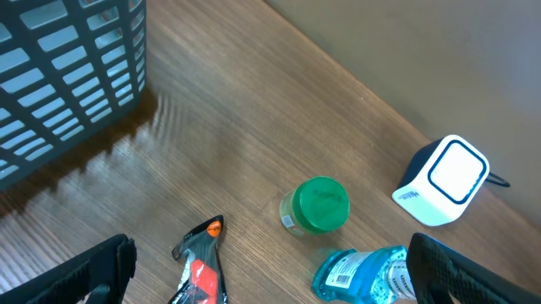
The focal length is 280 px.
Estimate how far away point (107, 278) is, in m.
0.08
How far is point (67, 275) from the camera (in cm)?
6.7
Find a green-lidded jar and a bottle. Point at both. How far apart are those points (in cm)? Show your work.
Green-lidded jar: at (314, 206), depth ≈ 32.1 cm
Bottle: at (359, 278), depth ≈ 27.9 cm
Difference in the image plane ≈ 7.7 cm
Depth difference = 32.1 - 27.9 = 4.2 cm
Distance = sqrt(difference in the image plane^2 + depth difference^2) = sqrt(7.7^2 + 4.2^2) = 8.8 cm
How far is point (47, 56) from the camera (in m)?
0.20
